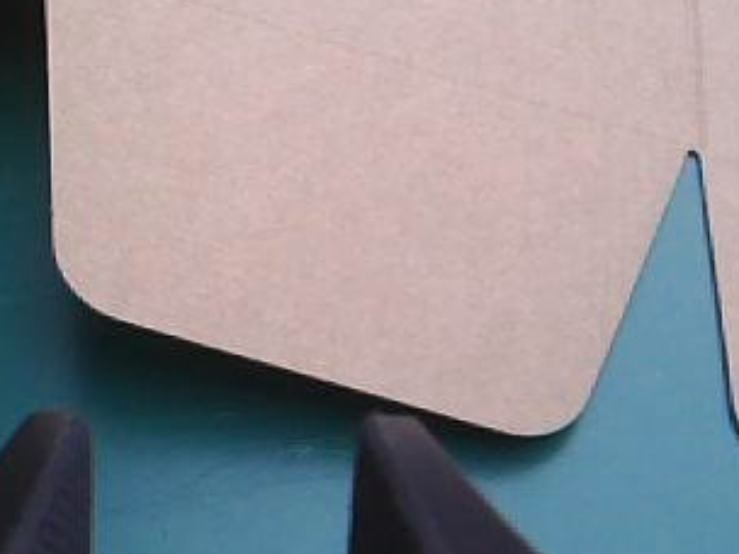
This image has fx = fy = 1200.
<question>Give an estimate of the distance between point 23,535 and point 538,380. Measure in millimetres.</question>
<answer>203 mm or so.</answer>
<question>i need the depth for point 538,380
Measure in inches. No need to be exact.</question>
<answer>Maybe 11 in.</answer>
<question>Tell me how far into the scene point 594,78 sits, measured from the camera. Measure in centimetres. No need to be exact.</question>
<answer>Around 34 cm.</answer>
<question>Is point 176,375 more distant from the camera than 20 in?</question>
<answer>no</answer>
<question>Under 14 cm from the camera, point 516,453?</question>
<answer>no</answer>
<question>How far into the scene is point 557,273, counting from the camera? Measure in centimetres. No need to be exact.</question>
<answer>About 30 cm.</answer>
